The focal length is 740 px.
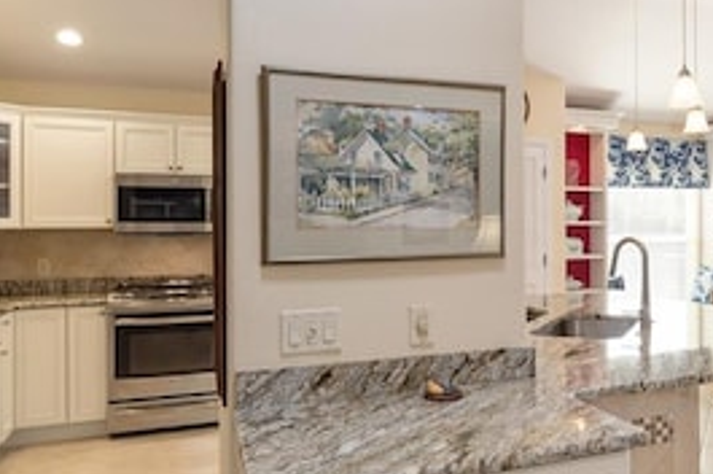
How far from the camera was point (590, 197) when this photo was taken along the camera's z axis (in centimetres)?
650

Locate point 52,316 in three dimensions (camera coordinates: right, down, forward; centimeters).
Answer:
(-180, 47, 515)

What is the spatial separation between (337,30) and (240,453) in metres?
1.11

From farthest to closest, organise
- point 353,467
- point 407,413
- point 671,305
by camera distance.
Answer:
point 671,305, point 407,413, point 353,467

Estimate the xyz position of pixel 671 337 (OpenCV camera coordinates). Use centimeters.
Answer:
(133, 42, 294)

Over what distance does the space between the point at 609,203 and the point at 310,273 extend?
5302mm

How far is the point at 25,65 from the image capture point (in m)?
5.25

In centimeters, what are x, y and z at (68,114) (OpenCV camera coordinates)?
(-176, -80, 522)

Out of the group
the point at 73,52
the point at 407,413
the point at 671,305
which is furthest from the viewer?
the point at 73,52

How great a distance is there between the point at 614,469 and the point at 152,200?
415 centimetres

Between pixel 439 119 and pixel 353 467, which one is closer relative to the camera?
pixel 353 467

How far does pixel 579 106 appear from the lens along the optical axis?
258 inches

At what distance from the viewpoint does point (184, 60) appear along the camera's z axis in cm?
510

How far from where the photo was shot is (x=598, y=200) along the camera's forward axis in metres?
6.45

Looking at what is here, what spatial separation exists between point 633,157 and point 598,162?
1.95 feet

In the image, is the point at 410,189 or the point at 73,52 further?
the point at 73,52

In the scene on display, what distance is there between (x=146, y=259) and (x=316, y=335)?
152 inches

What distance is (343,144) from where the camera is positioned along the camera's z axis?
207 centimetres

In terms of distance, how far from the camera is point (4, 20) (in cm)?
469

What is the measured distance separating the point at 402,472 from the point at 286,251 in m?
0.73

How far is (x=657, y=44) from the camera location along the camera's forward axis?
18.2ft

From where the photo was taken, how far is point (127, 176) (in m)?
5.28
